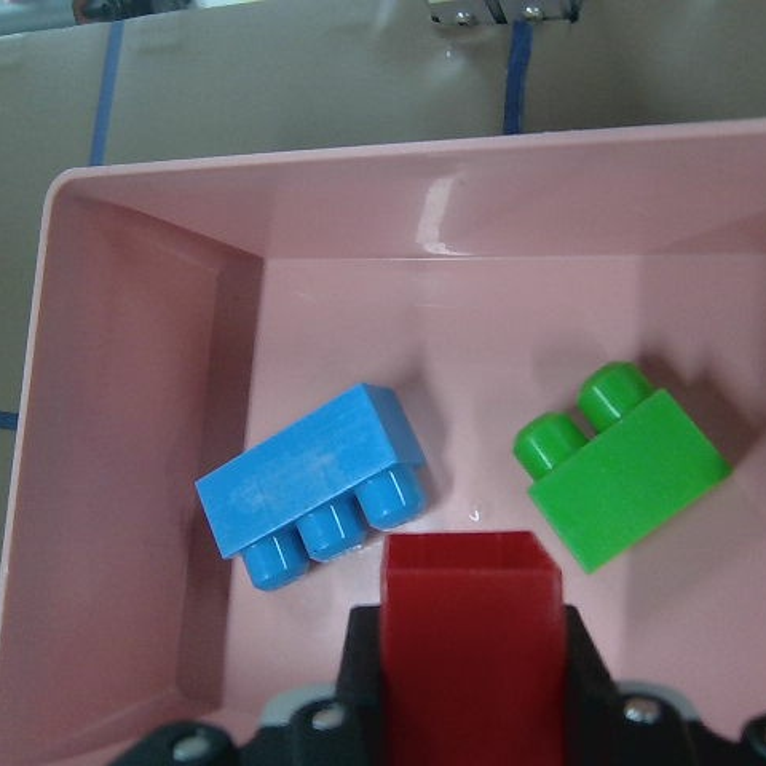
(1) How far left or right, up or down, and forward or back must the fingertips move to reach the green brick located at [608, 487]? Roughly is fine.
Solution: right by 2 inches, up by 0 inches and forward by 4 inches
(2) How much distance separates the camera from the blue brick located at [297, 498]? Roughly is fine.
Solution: 12 inches
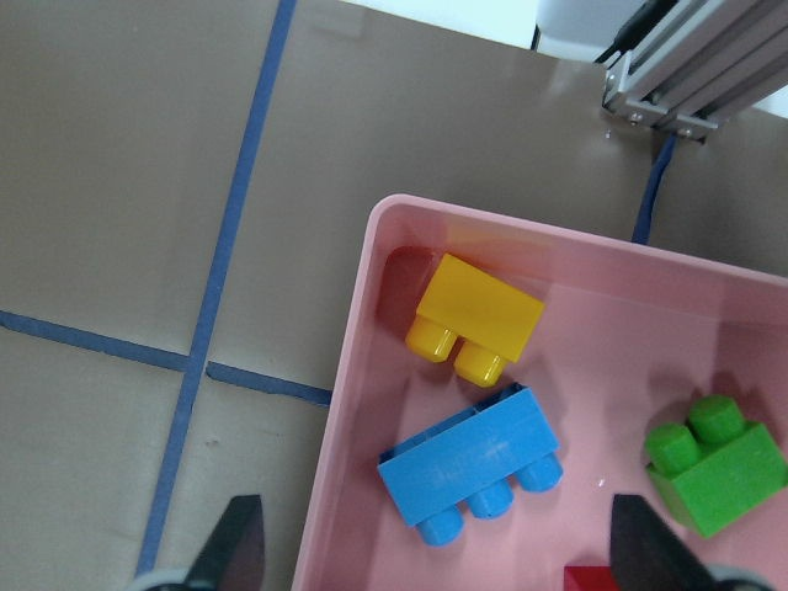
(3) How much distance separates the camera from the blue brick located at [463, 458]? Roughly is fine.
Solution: 12 inches
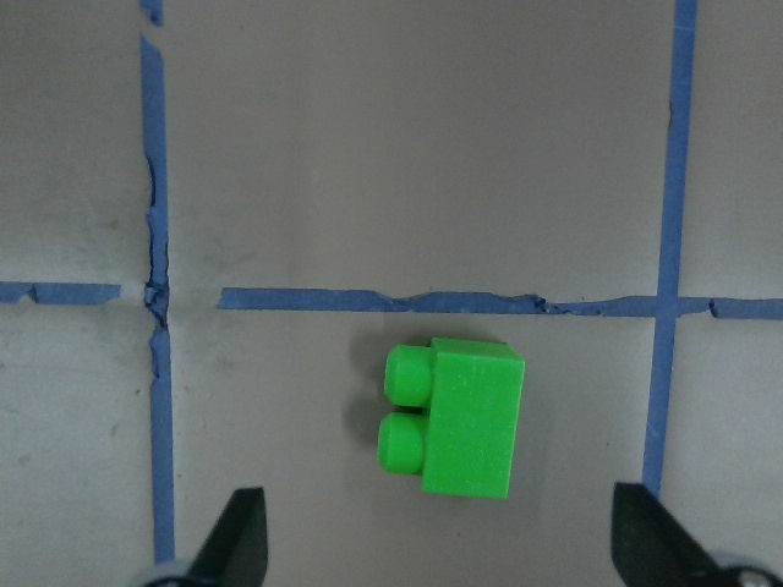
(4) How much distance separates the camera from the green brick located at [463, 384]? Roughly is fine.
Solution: 9 inches
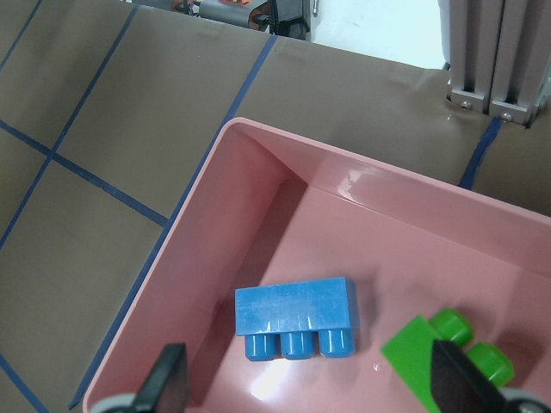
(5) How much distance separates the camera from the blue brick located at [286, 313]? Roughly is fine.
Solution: 12 inches
